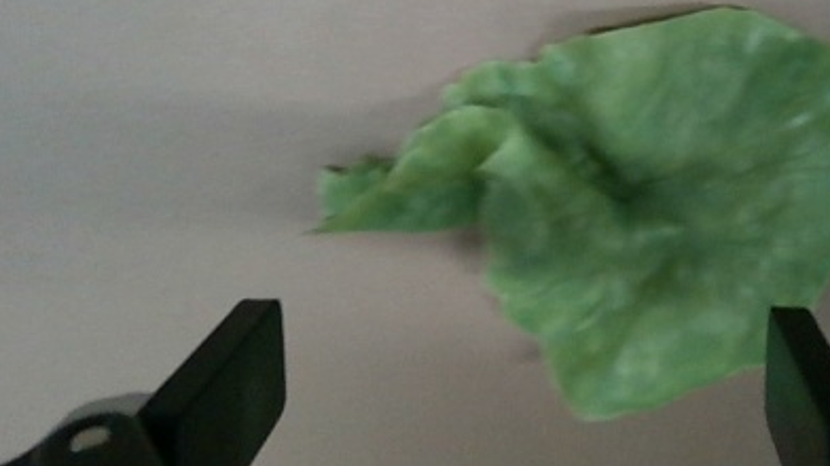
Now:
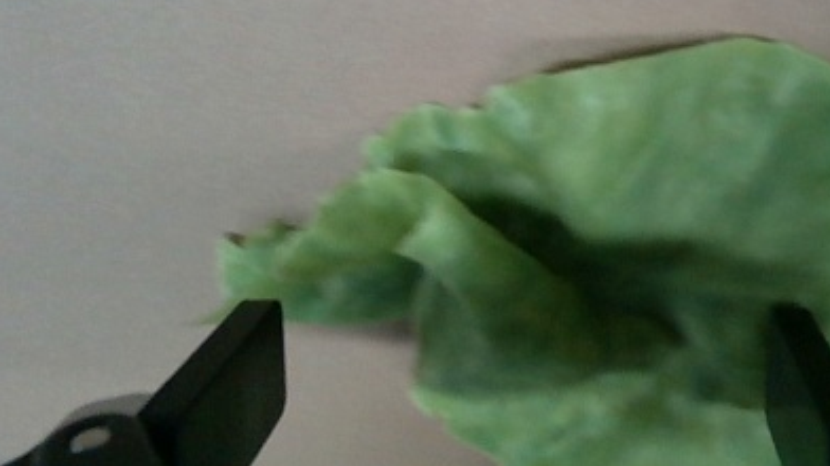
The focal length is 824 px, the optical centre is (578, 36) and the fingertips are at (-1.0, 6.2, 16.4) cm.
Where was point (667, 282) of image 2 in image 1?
[672, 186]
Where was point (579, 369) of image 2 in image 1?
[609, 253]
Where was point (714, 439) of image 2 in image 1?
[710, 296]
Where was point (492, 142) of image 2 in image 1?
[543, 87]
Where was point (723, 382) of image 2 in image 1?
[712, 256]
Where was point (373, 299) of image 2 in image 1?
[448, 211]
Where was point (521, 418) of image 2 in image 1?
[562, 299]
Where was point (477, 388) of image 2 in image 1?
[535, 269]
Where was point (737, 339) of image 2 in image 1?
[723, 223]
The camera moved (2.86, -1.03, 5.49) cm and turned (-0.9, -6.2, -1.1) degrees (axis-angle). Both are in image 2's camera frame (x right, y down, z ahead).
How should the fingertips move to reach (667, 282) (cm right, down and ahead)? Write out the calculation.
Match in image 1: (672, 186)
Lens distortion: small
Corrected for the turn = (672, 186) rotated by (0.9, 6.2, 1.1) degrees = (761, 178)
Disparity in y = 178 - 282 = -104 px
Pixels from centre = 178 - 36 = 142 px
Depth = (focal length * move down - pixels from centre * move ahead) / disparity = (824 * (-1.03) - 142 * 5.49) / (-104) = (-848.72 - 779.58) / (-104) = -1628.3 / (-104) = 15.7 cm
Right of the camera = (x - centre x) * depth / focal length = (667 - 578) * 15.7 / 824 = 1.7 cm
Down from the camera = (y - centre y) * depth / focal length = (282 - 36) * 15.7 / 824 = 4.7 cm
Offset = (right, down, depth) - fingertips = (1.7, 4.7, 15.7) - (-1.0, 6.2, 16.4) = (2.7, -1.5, -0.7) cm
Between the fingers? maybe
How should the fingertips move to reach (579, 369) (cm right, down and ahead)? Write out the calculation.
Match in image 1: (609, 253)
Lens distortion: small
Corrected for the turn = (609, 253) rotated by (0.9, 6.2, 1.1) degrees = (695, 243)
Disparity in y = 243 - 369 = -126 px
Pixels from centre = 243 - 36 = 207 px
Depth = (focal length * move down - pixels from centre * move ahead) / disparity = (824 * (-1.03) - 207 * 5.49) / (-126) = (-848.72 - 1136.43) / (-126) = -1985.15 / (-126) = 15.8 cm
Right of the camera = (x - centre x) * depth / focal length = (579 - 578) * 15.8 / 824 = 0.0 cm
Down from the camera = (y - centre y) * depth / focal length = (369 - 36) * 15.8 / 824 = 6.4 cm
Offset = (right, down, depth) - fingertips = (0.0, 6.4, 15.8) - (-1.0, 6.2, 16.4) = (1.0, 0.2, -0.6) cm
Between the fingers? yes
